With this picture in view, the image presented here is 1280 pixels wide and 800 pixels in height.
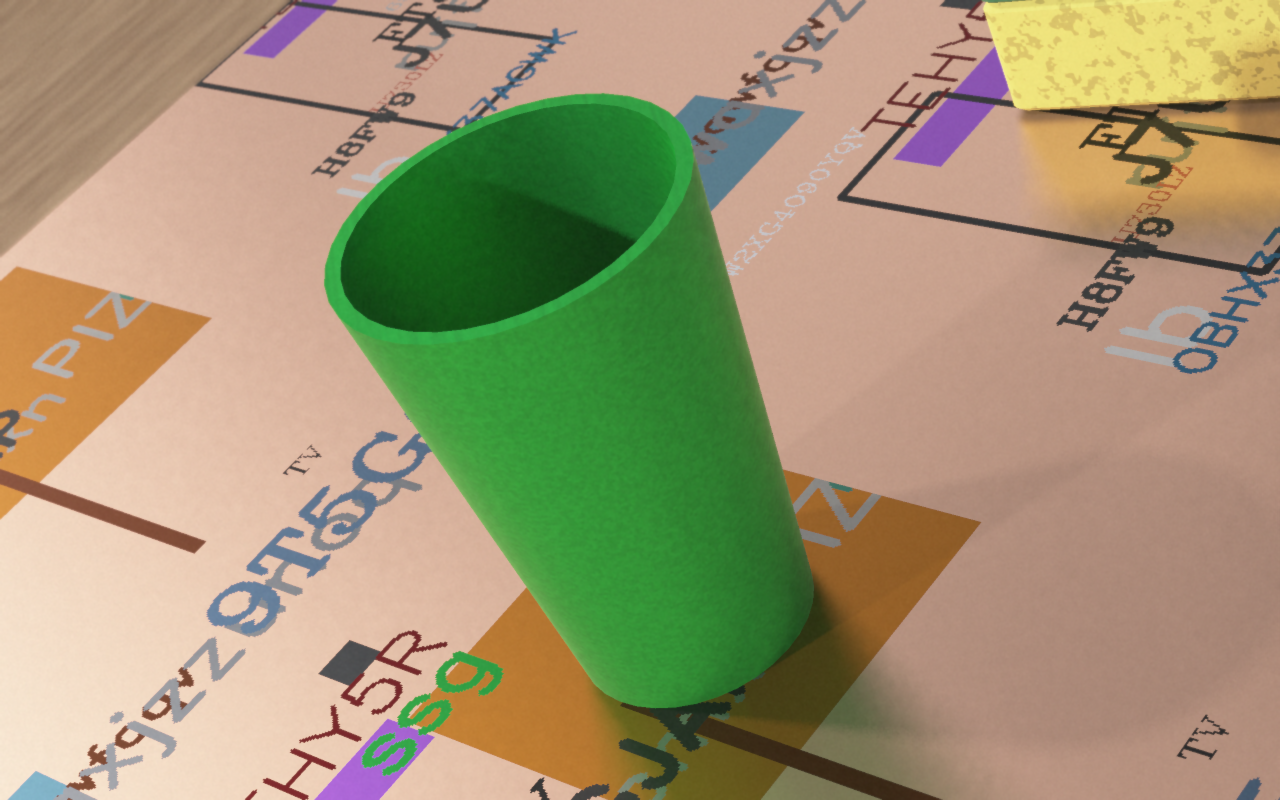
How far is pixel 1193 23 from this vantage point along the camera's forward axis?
0.570m

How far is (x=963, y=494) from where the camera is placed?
1.697ft

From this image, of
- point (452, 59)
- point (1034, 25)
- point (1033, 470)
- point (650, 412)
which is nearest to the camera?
point (650, 412)

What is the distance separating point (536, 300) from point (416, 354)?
2.51 inches

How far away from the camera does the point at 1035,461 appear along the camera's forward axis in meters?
0.517

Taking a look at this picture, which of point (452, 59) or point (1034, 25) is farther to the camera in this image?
point (452, 59)

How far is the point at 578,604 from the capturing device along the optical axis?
1.588 feet

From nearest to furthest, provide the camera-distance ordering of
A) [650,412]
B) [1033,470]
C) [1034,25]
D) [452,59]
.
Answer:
1. [650,412]
2. [1033,470]
3. [1034,25]
4. [452,59]

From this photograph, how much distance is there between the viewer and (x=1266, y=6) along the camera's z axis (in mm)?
560

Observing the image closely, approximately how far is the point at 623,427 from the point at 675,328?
0.061 feet

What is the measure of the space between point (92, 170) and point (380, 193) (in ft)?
7.149

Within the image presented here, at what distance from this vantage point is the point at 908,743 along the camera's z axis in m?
0.474

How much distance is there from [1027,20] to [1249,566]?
0.157 m

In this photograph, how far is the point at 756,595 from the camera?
49.0cm

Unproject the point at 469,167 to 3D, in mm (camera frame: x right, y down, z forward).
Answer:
(-30, -41, 488)

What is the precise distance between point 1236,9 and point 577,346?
7.70 inches

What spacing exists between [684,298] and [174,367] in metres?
0.231

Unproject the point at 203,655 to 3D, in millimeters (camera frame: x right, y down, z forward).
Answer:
(-89, 52, 561)

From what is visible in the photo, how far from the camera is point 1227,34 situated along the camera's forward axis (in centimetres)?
56.9

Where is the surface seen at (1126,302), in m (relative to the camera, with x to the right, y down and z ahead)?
(0.097, -0.019, 0.544)

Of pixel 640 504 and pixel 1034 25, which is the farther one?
pixel 1034 25

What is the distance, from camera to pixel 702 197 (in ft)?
1.496
